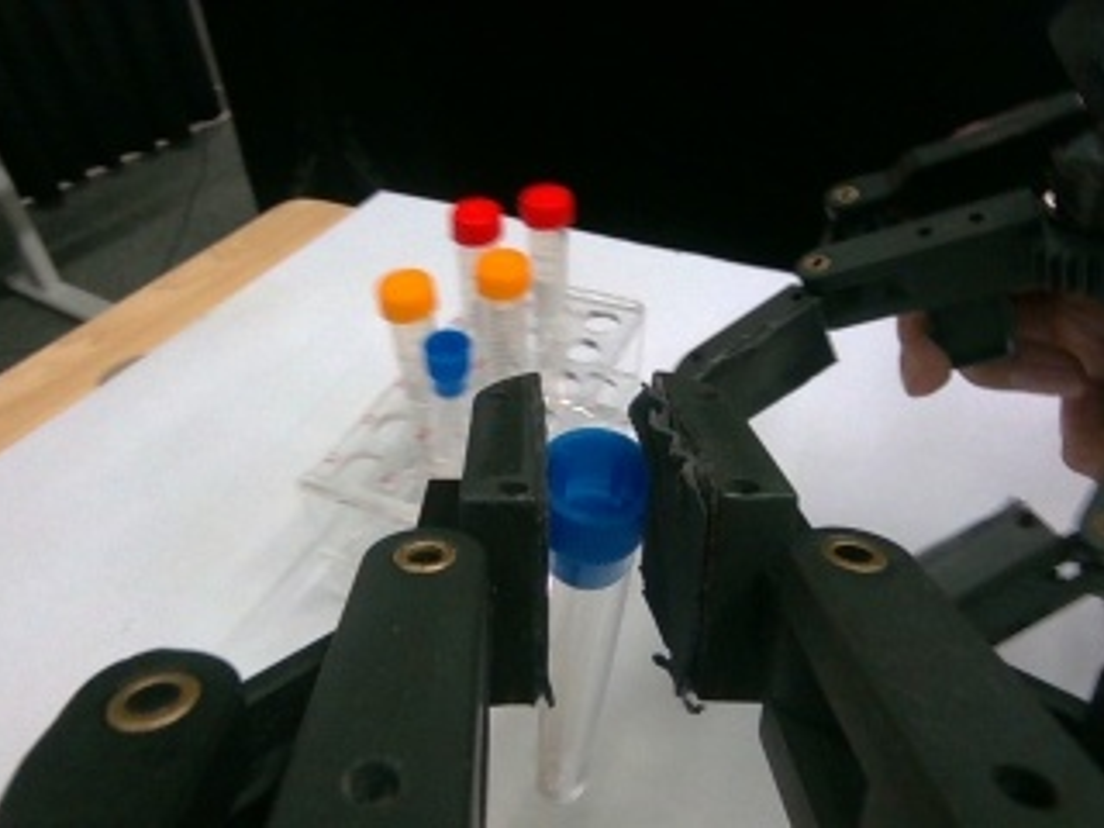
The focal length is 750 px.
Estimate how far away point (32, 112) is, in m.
1.936
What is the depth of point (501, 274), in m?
0.277
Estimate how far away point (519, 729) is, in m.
0.264
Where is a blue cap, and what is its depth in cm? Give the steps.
Position in the image: (598, 464)
Edge pixels: (598, 429), (598, 588)
Apparent size = 588 - 429 = 159 px
Real size ≈ 2.0 cm
Distance = focal length * real size / apparent size = 750 * 2.0 / 159 = 9.4 cm
